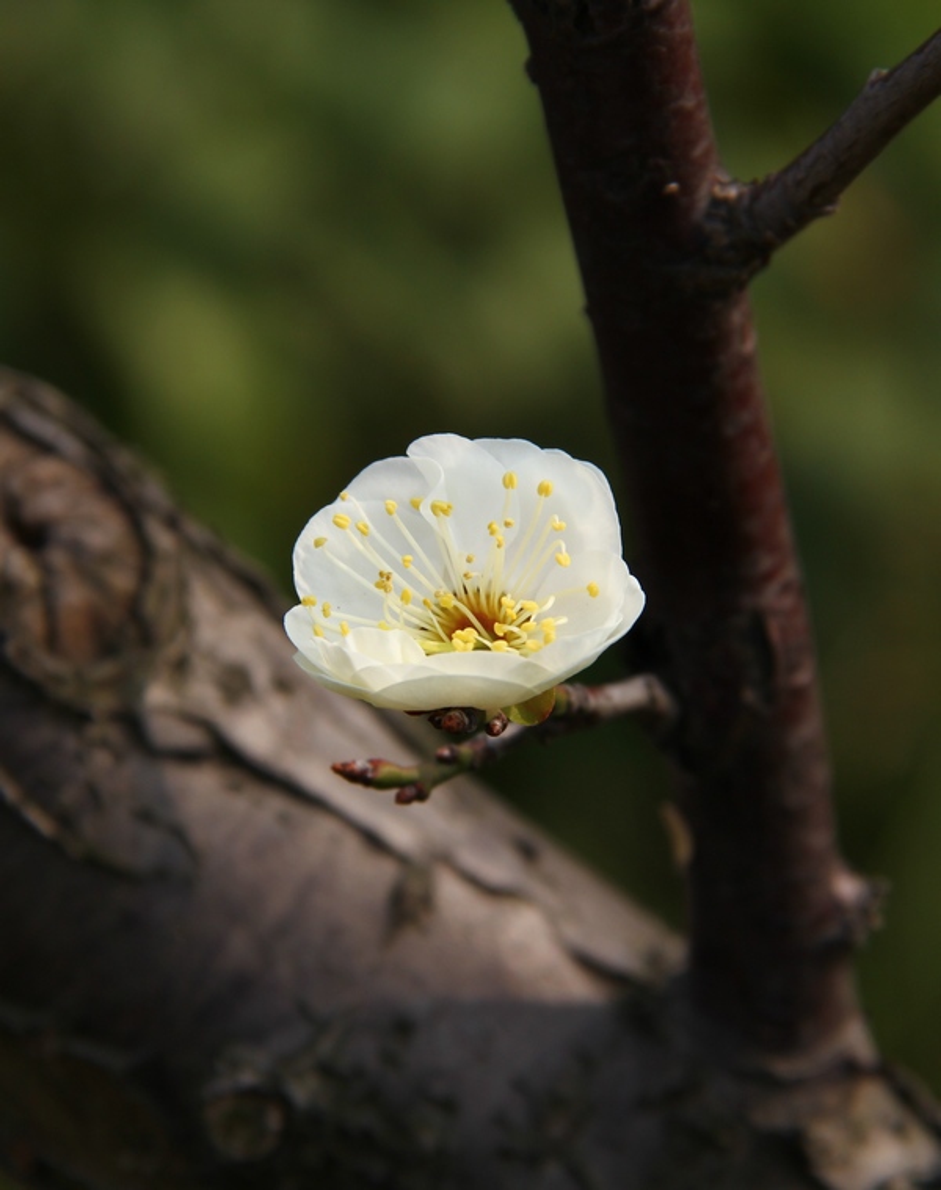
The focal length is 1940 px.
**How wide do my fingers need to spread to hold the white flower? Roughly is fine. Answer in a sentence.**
That'd be about 24 mm.

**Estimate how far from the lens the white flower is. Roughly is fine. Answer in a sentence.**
The camera is 139 mm from the white flower.

